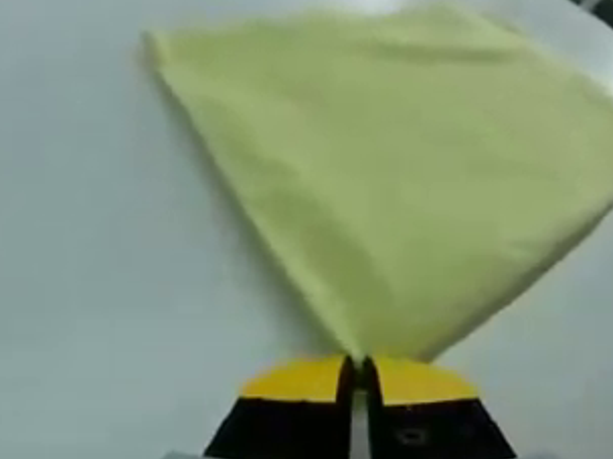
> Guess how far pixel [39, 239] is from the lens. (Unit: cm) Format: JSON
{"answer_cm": 14.0}
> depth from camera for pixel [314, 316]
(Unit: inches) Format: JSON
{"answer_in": 5.6}
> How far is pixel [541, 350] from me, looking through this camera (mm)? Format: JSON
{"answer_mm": 145}
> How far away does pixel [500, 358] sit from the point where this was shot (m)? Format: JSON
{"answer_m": 0.141}
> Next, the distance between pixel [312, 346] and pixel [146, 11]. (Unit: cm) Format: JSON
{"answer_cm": 25.8}
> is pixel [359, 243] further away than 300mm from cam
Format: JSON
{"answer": false}
